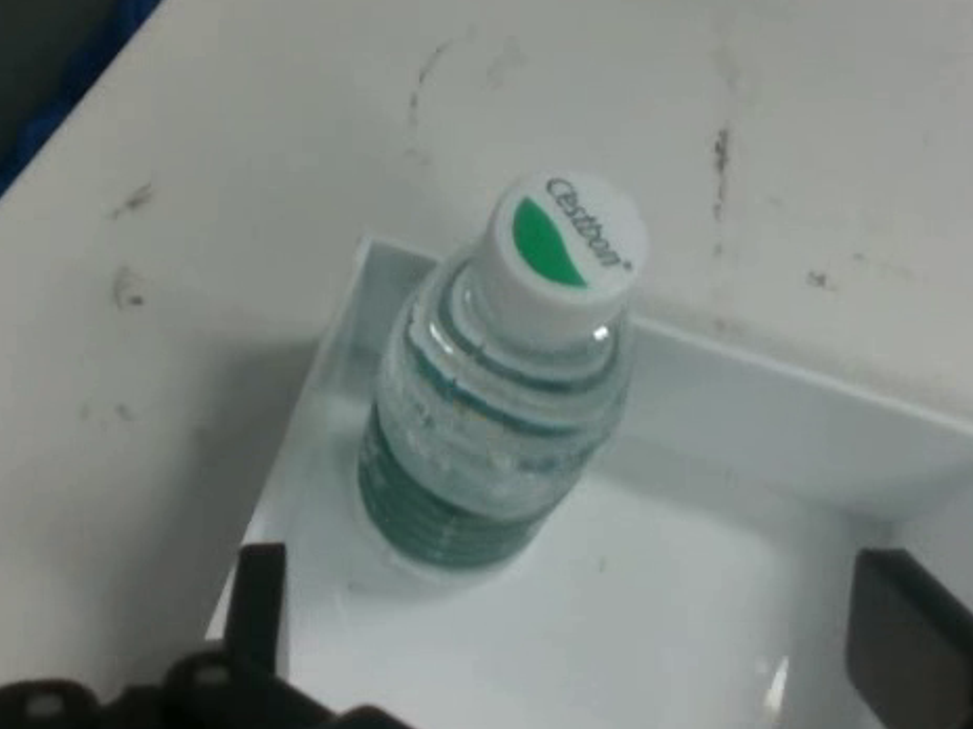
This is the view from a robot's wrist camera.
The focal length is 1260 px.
The cap located at <558, 258> or the white-capped bottle, which one is longer in real life?
The white-capped bottle.
To end up at the white-capped bottle, should the white box located at <661, 637> be nudged left or right?
Left.
In the photo, compared with the white box located at <661, 637>, is the white-capped bottle down or up?
Up.
Image-space vertical direction needed to move the cap located at <558, 258> onto the white box located at <661, 637>: up or down?
Down.
does moving the white box located at <661, 637> to the cap located at <558, 258> mean bringing it closer to the camera or farther from the camera?
Closer.
